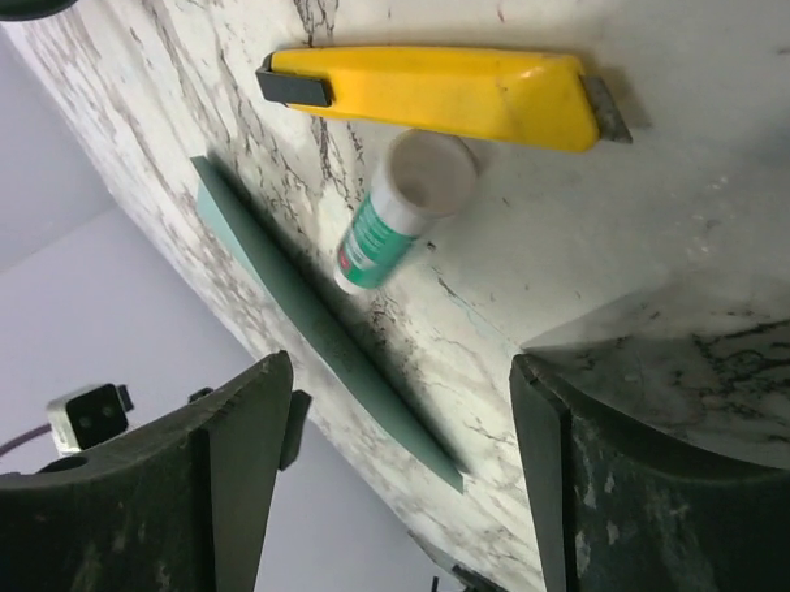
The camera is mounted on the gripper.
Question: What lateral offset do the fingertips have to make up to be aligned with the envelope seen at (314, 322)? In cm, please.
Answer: 4.9 to the left

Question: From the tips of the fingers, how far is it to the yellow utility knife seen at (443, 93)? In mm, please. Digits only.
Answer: 83

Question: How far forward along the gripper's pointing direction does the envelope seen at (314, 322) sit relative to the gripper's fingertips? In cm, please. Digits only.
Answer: 8.1

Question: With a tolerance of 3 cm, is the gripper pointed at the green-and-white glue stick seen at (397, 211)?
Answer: No.

